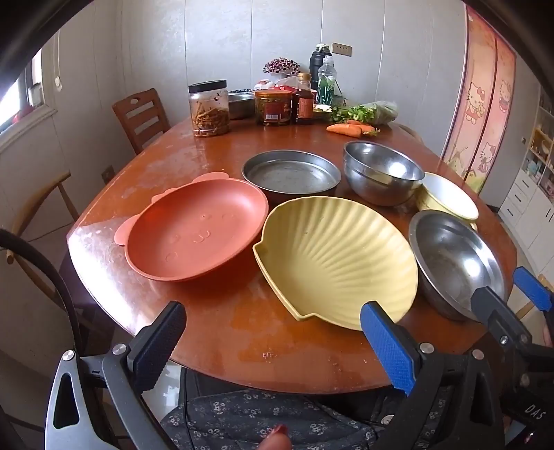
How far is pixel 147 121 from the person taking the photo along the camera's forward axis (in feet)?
3.22

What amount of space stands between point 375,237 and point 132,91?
161.5cm

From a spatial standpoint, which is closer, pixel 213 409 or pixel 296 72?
pixel 213 409

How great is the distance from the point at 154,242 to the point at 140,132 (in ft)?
3.97

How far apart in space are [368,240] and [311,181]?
0.445 feet

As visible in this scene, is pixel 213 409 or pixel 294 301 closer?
pixel 294 301

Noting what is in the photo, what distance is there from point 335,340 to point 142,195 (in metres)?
0.33

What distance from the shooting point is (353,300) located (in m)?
0.17

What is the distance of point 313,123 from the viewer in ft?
1.78

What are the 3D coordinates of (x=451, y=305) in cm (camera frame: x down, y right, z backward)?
(4.9, 13.5, -11.5)

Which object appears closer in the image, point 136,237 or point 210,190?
point 136,237

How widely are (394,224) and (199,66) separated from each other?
4.426 ft

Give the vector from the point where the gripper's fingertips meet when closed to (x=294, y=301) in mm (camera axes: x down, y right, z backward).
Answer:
(12, 16, -31)

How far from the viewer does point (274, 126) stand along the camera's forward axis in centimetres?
50.3

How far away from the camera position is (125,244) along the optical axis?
0.563 ft

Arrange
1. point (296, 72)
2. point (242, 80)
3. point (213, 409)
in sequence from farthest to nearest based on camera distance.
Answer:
point (242, 80)
point (296, 72)
point (213, 409)

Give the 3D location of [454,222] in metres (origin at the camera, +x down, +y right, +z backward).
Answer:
(-0.024, 0.221, -0.193)

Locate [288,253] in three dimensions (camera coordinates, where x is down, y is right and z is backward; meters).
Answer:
(0.011, 0.013, -0.199)

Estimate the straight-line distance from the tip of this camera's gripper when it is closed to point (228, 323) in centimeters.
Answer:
5.4

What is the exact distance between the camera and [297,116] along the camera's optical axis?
50.7 centimetres

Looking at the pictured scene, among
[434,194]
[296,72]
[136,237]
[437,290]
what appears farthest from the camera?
[296,72]

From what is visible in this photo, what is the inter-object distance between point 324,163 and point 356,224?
14.2 centimetres

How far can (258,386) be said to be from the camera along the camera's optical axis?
0.12 meters

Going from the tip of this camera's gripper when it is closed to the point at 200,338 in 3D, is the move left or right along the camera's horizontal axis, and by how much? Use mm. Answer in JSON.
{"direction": "left", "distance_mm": 58}

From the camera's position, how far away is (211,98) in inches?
15.19

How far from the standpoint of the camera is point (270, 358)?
138mm

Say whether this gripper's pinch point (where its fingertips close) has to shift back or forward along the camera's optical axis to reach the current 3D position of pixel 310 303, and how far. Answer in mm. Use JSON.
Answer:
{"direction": "forward", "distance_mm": 34}
